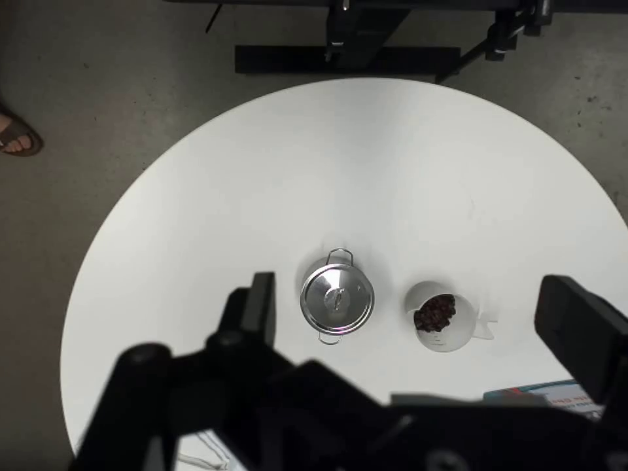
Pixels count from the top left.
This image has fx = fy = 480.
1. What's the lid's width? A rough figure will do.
Around 0.10 m
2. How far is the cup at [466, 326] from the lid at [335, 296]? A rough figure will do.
Around 0.18 m
